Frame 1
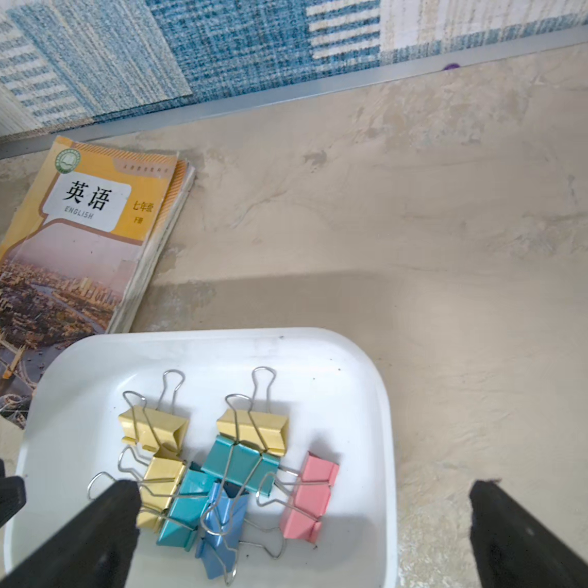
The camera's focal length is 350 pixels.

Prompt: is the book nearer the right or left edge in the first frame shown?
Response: Left.

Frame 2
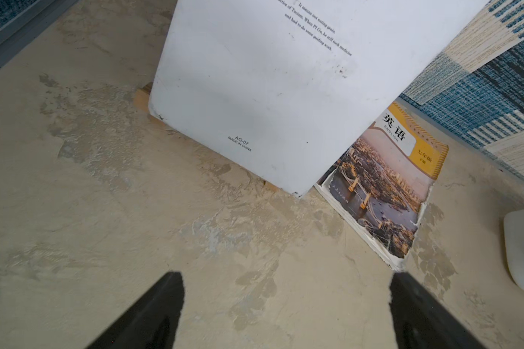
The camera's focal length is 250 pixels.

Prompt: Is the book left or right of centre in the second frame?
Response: Right.

